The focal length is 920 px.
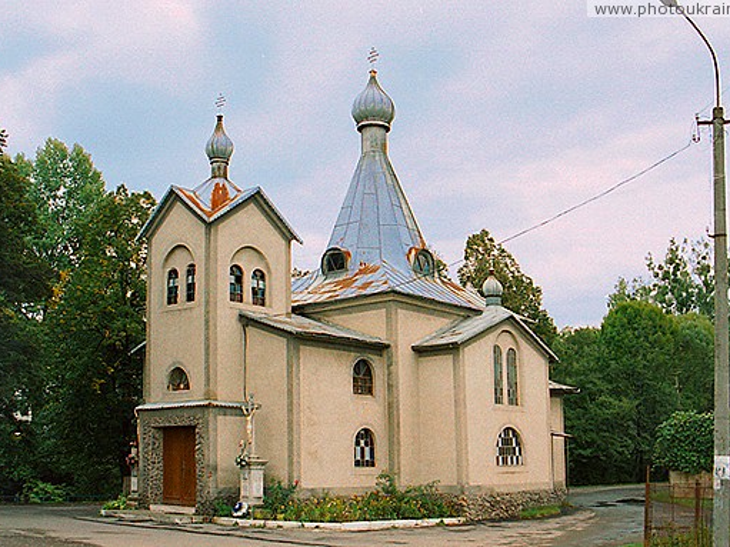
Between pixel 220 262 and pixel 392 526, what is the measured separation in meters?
8.49

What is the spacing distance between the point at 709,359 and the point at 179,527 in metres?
40.9

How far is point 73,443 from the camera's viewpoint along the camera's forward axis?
107 feet

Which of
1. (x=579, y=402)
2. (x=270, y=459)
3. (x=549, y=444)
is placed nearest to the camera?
(x=270, y=459)

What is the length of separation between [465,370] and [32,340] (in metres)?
13.1

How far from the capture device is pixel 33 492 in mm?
35541

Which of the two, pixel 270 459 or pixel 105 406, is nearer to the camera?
pixel 270 459

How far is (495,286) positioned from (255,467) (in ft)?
38.8

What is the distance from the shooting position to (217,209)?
2621cm

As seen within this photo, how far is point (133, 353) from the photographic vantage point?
1258 inches

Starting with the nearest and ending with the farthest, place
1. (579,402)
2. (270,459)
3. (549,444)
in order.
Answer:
(270,459)
(549,444)
(579,402)

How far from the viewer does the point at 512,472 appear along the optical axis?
91.3 ft

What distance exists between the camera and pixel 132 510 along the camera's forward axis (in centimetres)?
2569

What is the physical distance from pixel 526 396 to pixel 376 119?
10723 millimetres

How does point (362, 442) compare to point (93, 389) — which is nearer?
point (362, 442)

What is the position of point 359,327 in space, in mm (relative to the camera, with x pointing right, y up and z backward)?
(-172, -1633, -27781)

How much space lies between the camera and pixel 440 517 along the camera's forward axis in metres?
25.2

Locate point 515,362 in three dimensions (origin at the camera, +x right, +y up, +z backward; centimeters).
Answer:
(471, -278, -2900)

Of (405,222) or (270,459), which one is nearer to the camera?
(270,459)

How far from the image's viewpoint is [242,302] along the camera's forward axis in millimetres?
26128

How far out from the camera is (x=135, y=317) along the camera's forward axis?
1275 inches

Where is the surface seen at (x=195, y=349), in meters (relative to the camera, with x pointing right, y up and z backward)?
(-4.69, -2.09, -25.47)

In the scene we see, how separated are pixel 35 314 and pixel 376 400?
2176 centimetres
